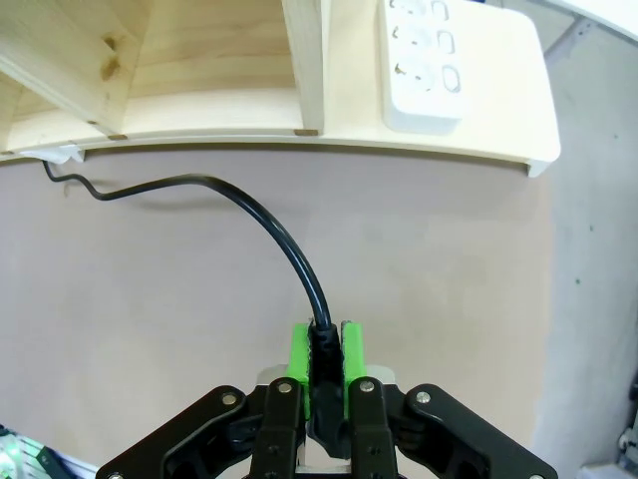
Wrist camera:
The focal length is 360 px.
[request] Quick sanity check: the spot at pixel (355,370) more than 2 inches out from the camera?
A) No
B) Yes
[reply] B)
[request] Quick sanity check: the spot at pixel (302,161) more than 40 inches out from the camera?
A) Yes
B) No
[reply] B)
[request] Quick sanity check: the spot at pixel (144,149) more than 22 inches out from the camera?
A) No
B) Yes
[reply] A)
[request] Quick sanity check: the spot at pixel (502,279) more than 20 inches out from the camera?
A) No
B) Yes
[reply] A)
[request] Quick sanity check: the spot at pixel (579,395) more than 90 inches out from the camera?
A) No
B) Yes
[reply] A)
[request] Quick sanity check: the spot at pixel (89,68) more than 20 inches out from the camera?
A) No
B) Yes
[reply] A)
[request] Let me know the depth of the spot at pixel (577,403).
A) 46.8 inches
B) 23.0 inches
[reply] A)
